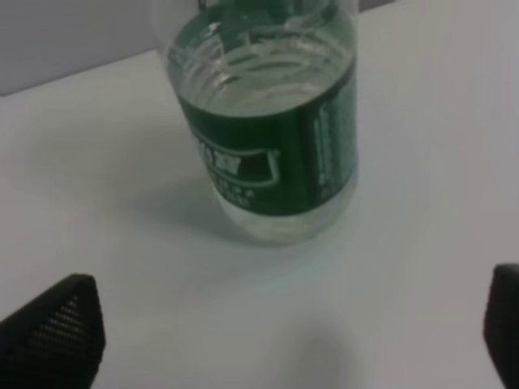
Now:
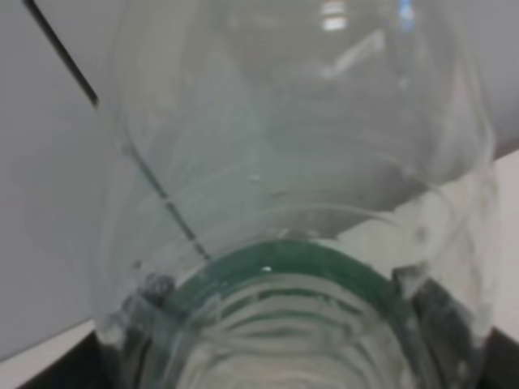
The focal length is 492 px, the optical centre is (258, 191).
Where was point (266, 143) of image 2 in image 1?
out of view
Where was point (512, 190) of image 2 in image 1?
out of view
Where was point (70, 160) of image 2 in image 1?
out of view
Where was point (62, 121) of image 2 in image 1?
out of view
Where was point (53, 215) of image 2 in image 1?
out of view
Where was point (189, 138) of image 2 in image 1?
out of view
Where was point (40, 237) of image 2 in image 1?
out of view
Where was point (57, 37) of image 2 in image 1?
out of view
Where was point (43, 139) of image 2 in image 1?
out of view
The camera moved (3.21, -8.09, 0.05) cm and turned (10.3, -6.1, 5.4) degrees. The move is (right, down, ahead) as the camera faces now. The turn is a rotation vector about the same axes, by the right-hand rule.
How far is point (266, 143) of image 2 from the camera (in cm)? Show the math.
In image 1: out of view, so can't triangulate
Depth ~ 28.5 cm
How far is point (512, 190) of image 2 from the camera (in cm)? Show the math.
In image 1: out of view, so can't triangulate
Depth ~ 24.7 cm
